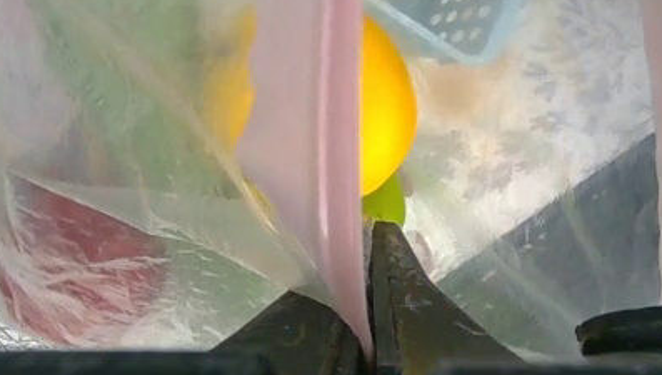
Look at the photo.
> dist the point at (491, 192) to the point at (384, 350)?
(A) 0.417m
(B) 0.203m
(A)
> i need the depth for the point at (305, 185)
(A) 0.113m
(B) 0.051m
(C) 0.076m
(A)
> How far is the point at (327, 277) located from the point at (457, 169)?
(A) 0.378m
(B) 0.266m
(A)
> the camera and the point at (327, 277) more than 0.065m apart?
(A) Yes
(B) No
(A)
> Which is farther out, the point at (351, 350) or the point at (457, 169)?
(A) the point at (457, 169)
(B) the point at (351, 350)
(A)
